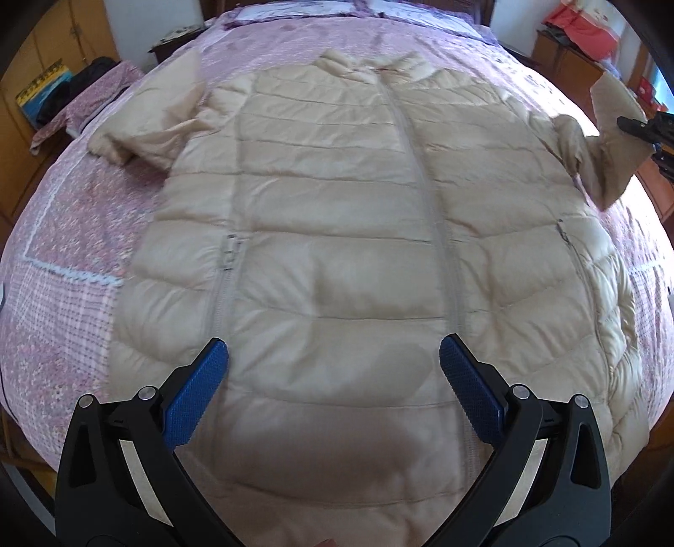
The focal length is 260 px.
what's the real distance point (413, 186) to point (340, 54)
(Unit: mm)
297

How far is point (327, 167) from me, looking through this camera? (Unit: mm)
179

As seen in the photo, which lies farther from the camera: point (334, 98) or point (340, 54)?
point (340, 54)

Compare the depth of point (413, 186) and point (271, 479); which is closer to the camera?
point (271, 479)

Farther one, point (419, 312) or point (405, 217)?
point (405, 217)

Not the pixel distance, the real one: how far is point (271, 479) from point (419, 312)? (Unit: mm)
110

